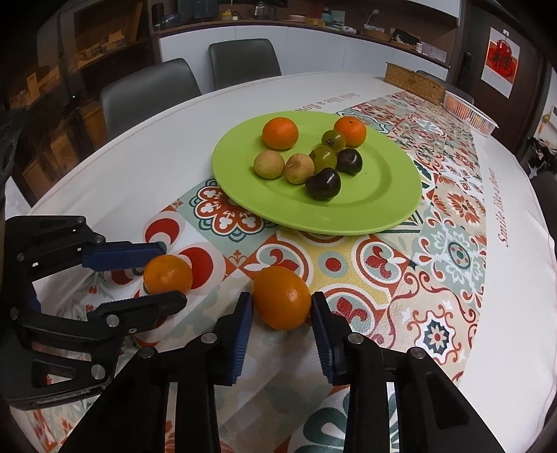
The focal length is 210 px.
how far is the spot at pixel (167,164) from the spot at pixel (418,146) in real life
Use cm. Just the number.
37
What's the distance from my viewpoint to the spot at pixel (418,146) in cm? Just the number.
28
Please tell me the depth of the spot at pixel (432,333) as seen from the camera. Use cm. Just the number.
12
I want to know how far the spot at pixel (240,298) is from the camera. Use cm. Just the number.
11
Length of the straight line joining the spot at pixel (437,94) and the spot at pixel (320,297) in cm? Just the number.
92
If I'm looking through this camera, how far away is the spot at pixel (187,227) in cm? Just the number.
17
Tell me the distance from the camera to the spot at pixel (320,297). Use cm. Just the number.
11
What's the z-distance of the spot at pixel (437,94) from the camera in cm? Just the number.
51
